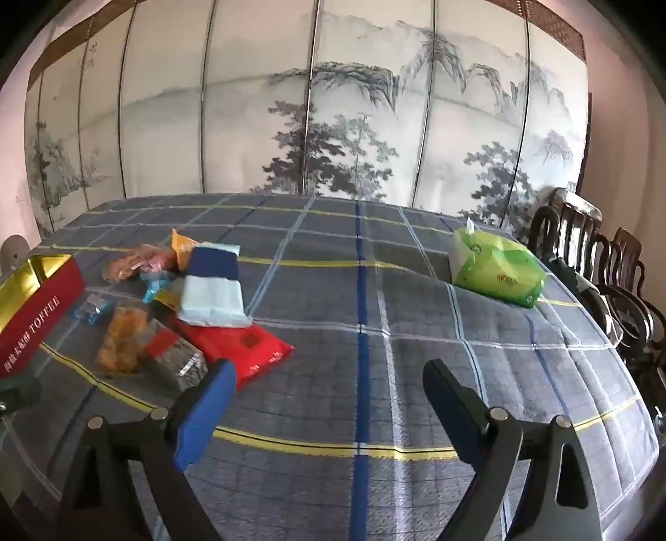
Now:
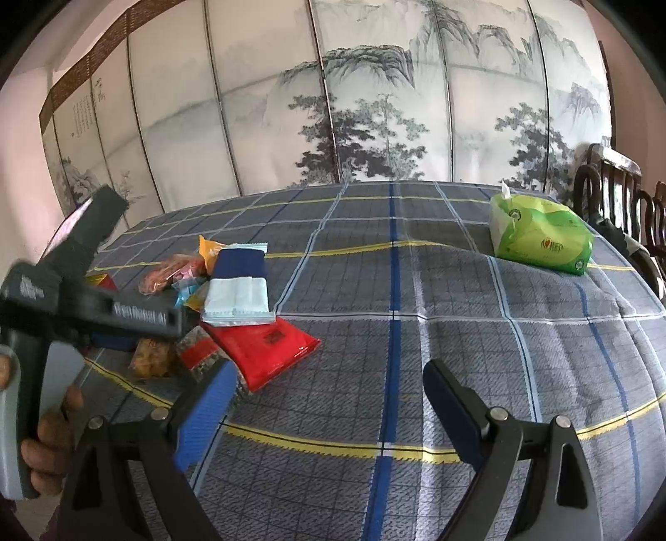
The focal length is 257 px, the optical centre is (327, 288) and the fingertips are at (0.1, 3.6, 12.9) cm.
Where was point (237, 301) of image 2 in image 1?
[215, 301]
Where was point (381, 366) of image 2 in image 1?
[352, 374]
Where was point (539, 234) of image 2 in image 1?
[496, 269]
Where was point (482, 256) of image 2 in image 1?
[441, 283]
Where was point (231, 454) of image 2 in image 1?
[212, 455]
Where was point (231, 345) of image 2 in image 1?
[207, 345]
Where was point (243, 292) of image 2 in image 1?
[220, 293]
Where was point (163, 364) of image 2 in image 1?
[131, 359]
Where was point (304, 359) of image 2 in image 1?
[278, 364]
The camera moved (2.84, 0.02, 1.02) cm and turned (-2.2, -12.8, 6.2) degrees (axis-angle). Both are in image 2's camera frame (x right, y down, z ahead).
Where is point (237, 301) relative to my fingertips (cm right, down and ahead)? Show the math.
In image 1: (215, 301)
Lens distortion: too large to triangulate
Depth by eye ≈ 19.9 cm
Right of the camera ≈ -7.3 cm
Down from the camera ≈ 1.1 cm
Offset = (right, down, depth) − fingertips = (-7.3, 1.1, 19.9) − (0.1, 3.6, 12.9) = (-7.4, -2.5, 7.0) cm
Is that point where the fingertips would close? no
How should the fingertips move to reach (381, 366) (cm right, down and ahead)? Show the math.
In image 1: (352, 374)
Lens distortion: small
Corrected for the turn = (352, 374) rotated by (2.2, 12.8, -6.2) degrees = (421, 361)
Parallax in x = 421 − 381 = 40 px
Pixels from centre = 421 − 327 = 94 px
Depth = (focal length × move right − pixels from centre × move ahead) / parallax = (257 × 2.84 − 94 × 1.02) / 40 = (729.88 − 95.88) / 40 = 634 / 40 = 15.8 cm
Right of the camera ≈ 3.5 cm
Down from the camera ≈ 5.1 cm
Offset = (right, down, depth) − fingertips = (3.5, 5.1, 15.8) − (0.1, 3.6, 12.9) = (3.4, 1.5, 2.9) cm
Is that point where the fingertips would close? no
